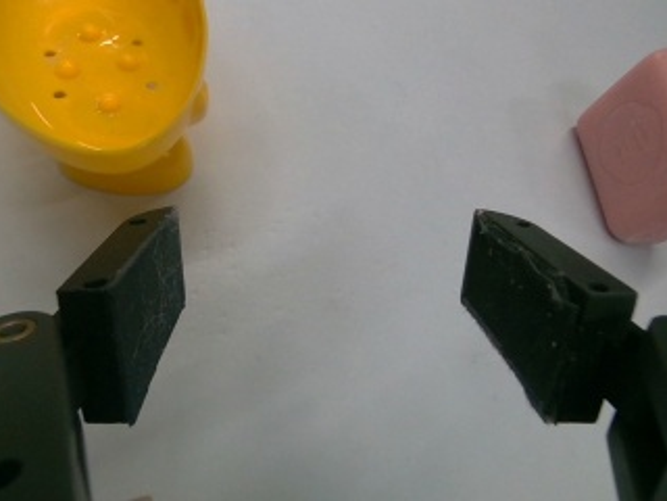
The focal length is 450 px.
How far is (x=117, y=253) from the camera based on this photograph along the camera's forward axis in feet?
0.268

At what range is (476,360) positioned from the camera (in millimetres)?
173

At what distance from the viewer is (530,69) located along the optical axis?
0.890 ft

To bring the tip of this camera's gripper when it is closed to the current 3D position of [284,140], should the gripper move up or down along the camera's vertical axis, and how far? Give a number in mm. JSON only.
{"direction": "up", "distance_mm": 43}

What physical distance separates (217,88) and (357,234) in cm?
9.2

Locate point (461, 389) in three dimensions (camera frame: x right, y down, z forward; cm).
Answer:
(4.5, 5.0, 16.6)

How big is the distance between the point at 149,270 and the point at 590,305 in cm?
7.8

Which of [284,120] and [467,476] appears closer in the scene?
[467,476]

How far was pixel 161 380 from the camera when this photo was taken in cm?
13.7

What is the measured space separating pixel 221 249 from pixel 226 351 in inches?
1.50

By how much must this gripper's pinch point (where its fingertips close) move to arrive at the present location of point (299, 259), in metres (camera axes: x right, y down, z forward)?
(-0.009, 0.008, 0.063)

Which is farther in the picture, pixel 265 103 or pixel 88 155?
pixel 265 103

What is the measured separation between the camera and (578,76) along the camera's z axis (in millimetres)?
282

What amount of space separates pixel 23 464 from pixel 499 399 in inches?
6.13

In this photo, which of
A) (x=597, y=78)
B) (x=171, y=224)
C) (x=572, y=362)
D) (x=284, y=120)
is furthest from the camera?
(x=597, y=78)

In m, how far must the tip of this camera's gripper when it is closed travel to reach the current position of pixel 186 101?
0.056

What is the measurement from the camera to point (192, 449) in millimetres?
132

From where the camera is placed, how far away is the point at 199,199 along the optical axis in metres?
0.171

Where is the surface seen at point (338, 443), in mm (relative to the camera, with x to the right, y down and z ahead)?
(1, 62, 145)

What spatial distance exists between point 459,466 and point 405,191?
110 mm

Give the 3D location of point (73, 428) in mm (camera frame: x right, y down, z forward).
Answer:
(-32, 22, 53)

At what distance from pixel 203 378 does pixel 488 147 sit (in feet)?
0.571

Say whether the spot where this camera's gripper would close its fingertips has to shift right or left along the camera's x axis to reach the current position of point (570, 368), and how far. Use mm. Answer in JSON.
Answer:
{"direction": "right", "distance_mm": 44}

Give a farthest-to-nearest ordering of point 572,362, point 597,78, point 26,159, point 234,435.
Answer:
point 597,78 > point 26,159 > point 234,435 > point 572,362

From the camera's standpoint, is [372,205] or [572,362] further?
[372,205]

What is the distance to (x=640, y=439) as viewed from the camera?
6.9 cm

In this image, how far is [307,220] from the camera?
18.0 cm
